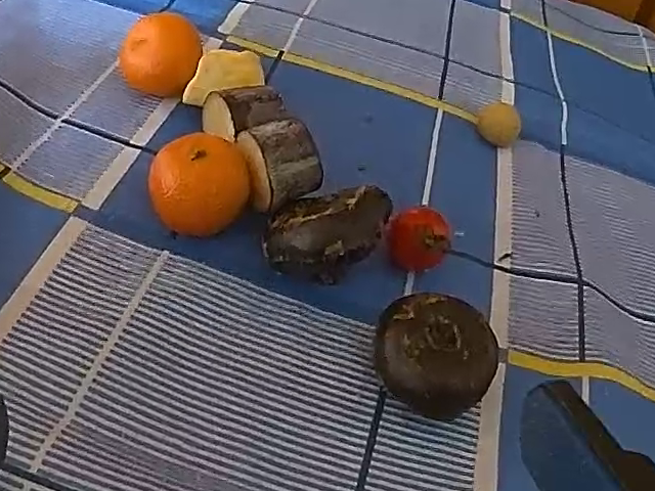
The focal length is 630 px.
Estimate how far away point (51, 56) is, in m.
0.322
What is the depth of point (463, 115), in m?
0.339
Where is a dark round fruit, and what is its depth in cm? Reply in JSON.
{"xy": [431, 348], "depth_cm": 19.9}
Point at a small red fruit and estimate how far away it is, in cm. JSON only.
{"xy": [420, 237], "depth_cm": 24.0}
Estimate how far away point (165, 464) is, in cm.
17.8
